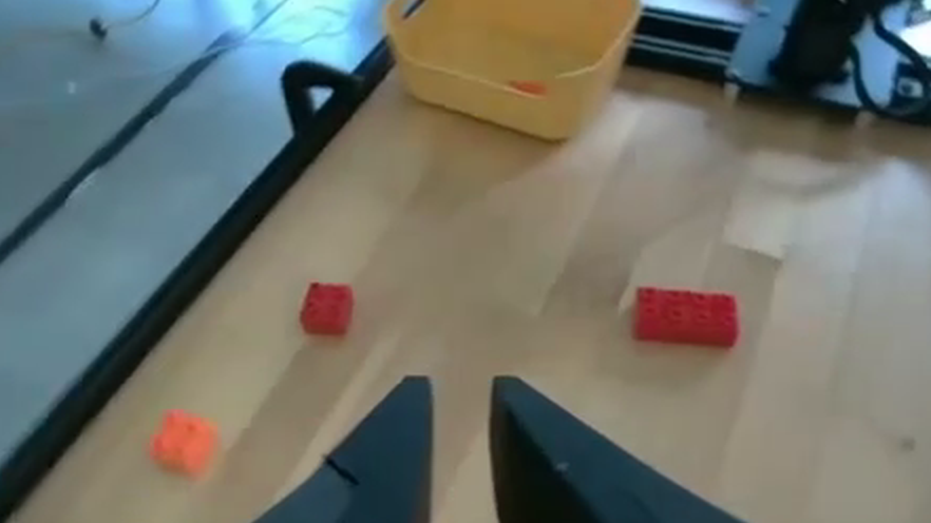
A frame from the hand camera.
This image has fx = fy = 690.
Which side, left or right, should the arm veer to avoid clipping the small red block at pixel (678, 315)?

Left

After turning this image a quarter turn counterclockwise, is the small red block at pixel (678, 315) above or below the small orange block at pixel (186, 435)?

Above

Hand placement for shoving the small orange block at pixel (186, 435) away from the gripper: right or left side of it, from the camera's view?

Right

